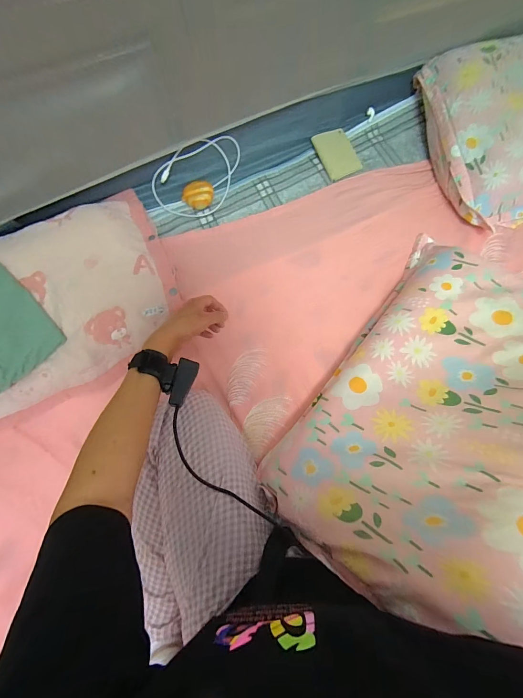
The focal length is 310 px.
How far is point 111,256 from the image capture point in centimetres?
56.8

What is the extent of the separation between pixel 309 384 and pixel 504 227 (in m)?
0.569

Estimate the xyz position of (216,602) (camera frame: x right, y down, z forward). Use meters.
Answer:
(-0.058, 0.326, 0.403)

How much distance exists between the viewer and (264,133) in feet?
2.271

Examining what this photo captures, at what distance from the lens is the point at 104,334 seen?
1.834 feet

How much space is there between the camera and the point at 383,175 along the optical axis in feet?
2.307

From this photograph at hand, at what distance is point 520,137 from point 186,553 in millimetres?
950

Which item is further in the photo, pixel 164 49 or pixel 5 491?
pixel 164 49

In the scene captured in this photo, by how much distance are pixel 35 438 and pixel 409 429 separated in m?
0.637

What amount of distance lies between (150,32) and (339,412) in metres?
0.787

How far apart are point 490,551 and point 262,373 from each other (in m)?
0.408

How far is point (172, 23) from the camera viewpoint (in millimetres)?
588

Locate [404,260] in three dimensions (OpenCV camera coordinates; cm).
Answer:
(30.6, -18.8, 66.9)

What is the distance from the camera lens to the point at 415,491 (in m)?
0.394

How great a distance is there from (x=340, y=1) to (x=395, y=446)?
0.827m

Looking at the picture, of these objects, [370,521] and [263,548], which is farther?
[263,548]

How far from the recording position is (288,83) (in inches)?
26.04

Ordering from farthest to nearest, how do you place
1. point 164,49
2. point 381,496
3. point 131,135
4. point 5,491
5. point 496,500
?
point 131,135 > point 164,49 > point 5,491 > point 381,496 > point 496,500

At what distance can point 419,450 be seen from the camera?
1.402 ft

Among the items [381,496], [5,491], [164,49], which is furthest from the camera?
[164,49]

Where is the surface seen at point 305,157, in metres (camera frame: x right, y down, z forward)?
(0.103, -0.449, 0.733)

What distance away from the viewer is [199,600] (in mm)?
413

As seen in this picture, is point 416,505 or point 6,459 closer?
point 416,505
